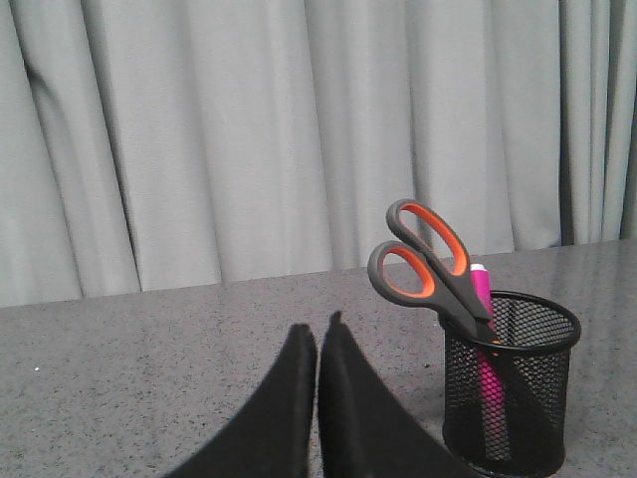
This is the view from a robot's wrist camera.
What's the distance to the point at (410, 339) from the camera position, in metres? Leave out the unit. 0.503
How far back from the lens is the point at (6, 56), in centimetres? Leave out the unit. 55.7
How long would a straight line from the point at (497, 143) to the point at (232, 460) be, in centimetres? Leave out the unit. 71.4
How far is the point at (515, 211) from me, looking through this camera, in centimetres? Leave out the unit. 78.4
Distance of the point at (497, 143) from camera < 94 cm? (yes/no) Yes.
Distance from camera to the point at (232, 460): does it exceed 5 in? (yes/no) No.
